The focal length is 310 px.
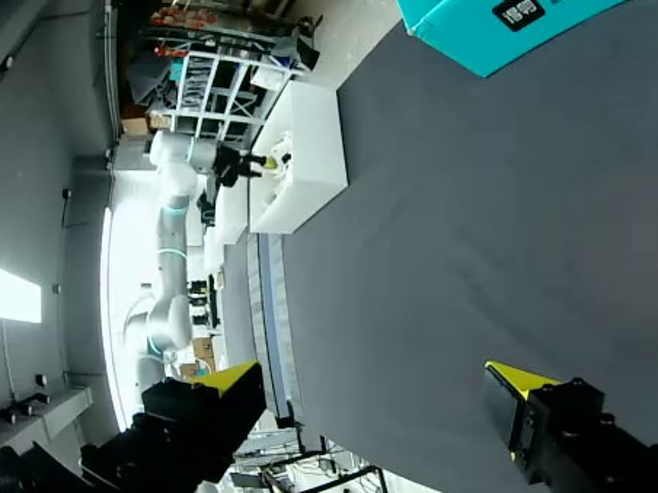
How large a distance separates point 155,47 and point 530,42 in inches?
145.82

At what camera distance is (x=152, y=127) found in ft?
13.65

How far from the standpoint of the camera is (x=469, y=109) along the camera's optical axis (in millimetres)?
402

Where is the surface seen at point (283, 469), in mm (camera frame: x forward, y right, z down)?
(3809, -853, 3421)

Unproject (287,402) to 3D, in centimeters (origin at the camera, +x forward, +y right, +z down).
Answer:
(124.1, -20.6, 69.2)

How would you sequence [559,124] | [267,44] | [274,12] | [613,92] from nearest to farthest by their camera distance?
[613,92] → [559,124] → [267,44] → [274,12]

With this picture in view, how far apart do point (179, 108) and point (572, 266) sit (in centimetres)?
436.0

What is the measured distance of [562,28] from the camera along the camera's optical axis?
9.20 inches

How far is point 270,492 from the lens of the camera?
5.394 feet

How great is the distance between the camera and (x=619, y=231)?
21.4cm

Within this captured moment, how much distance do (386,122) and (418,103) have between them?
3.79 inches

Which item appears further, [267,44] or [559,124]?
[267,44]

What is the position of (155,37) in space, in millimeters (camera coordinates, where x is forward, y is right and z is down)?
(2316, -1976, -2223)

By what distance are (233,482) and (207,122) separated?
185.65 inches

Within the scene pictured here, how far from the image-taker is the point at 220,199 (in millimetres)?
1806

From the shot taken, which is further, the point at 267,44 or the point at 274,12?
the point at 274,12

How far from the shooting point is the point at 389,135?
57.6 cm

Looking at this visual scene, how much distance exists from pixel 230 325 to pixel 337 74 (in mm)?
2319

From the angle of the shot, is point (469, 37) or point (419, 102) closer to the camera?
point (469, 37)

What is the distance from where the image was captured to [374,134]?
62.0 centimetres

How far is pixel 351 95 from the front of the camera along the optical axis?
27.96 inches

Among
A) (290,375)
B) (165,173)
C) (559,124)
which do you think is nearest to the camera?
(559,124)

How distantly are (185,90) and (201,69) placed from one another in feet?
1.28
